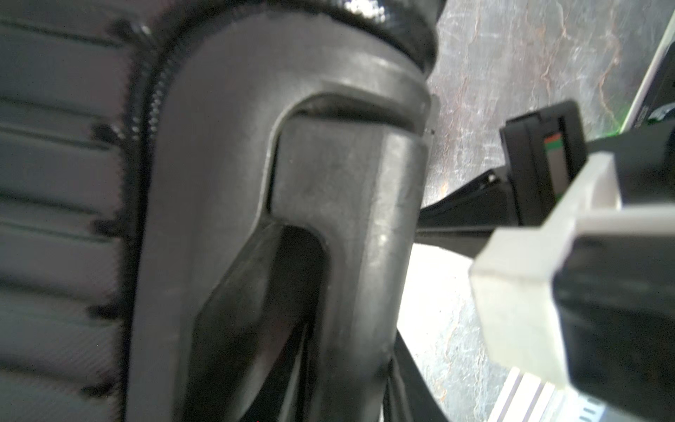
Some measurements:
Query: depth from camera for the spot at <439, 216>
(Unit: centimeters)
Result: 15.4 centimeters or so.
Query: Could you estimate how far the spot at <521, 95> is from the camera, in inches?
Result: Maybe 10.5 inches.
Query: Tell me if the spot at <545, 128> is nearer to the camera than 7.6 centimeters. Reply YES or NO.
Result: NO
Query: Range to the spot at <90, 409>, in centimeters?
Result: I'd estimate 6.5 centimeters.
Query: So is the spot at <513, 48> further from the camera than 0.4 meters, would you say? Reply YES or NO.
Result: NO
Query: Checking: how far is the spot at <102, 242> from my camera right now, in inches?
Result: Depth: 2.4 inches.
